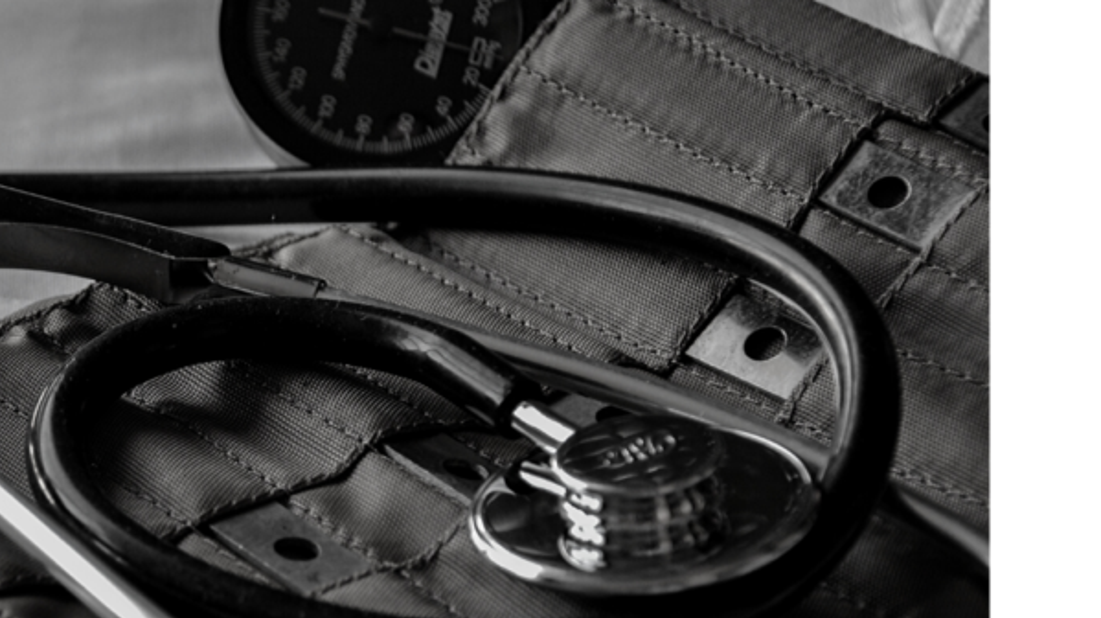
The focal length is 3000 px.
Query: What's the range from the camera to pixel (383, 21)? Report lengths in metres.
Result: Roughly 0.532 metres.
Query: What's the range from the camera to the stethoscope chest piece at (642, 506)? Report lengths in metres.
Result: Roughly 0.383 metres.
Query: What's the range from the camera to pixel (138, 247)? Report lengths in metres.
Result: Roughly 0.470 metres.
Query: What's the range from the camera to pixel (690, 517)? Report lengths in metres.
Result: Roughly 0.382 metres.
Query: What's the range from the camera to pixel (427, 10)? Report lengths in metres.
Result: Roughly 0.529 metres.
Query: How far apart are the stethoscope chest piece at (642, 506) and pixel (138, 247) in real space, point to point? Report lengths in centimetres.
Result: Roughly 11.8 centimetres.
